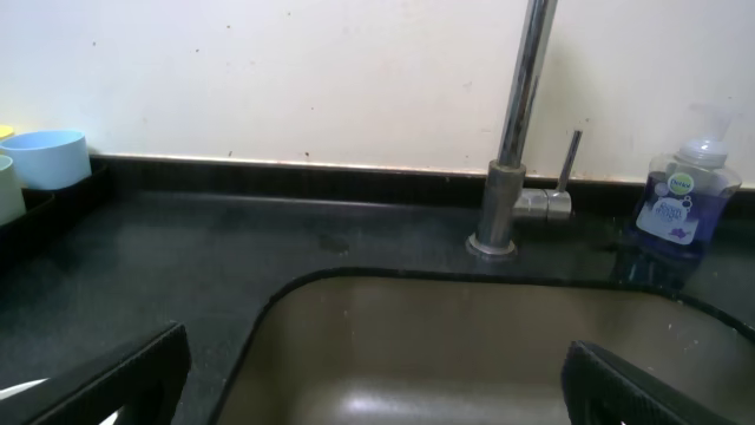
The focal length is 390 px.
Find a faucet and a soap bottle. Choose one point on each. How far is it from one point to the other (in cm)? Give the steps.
Faucet: pixel (510, 201), depth: about 37.2 cm
Soap bottle: pixel (690, 188), depth: about 38.4 cm
Offset across the image: about 18.8 cm
Depth offset = 38.4 - 37.2 = 1.2 cm
Total distance = sqrt(offset across the image^2 + depth offset^2) = sqrt(18.8^2 + 1.2^2) = 18.8 cm
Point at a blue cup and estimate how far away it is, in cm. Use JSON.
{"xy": [48, 154], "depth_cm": 40.8}
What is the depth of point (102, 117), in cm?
46.8
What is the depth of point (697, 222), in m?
0.389
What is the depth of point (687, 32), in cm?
40.8
